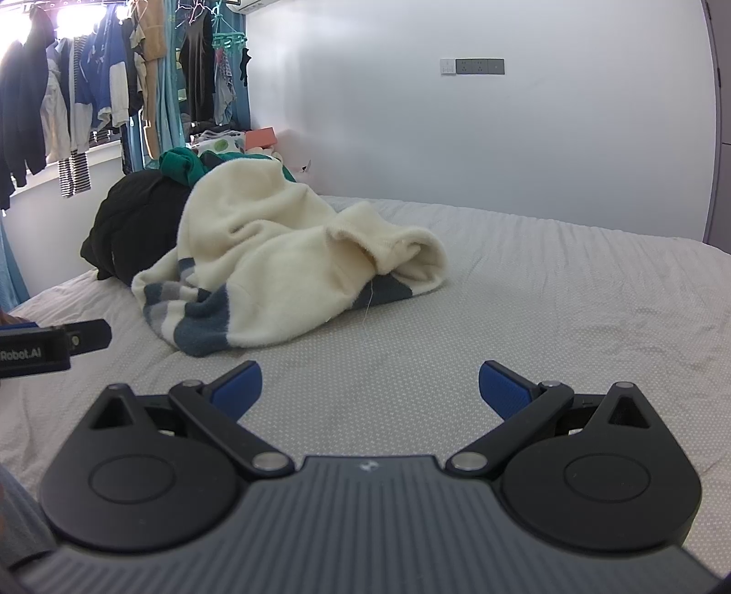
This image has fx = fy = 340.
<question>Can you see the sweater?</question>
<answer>yes</answer>
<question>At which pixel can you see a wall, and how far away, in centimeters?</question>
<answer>(502, 136), 146.3 cm</answer>
